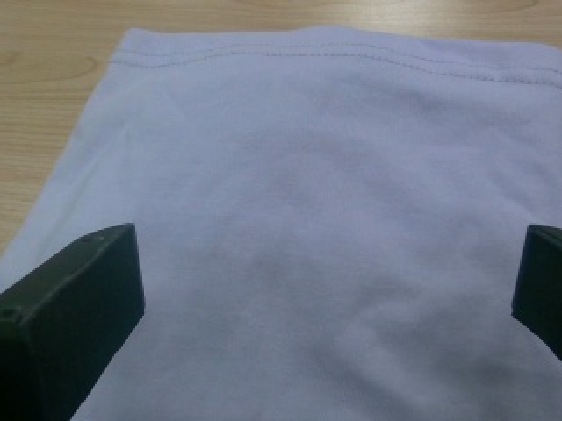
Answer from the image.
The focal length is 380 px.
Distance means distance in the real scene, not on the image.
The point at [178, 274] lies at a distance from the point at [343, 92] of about 8.7 centimeters.
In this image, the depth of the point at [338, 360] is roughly 10.7 centimeters.
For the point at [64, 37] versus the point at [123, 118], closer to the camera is the point at [123, 118].
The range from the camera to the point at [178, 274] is 11.8 centimeters.
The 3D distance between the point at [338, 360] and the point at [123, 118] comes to 12.2 centimeters.
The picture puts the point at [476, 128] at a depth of 13.4 centimeters.
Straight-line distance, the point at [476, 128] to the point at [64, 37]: 20.0 centimeters.
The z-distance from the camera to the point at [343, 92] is 14.2 centimeters.
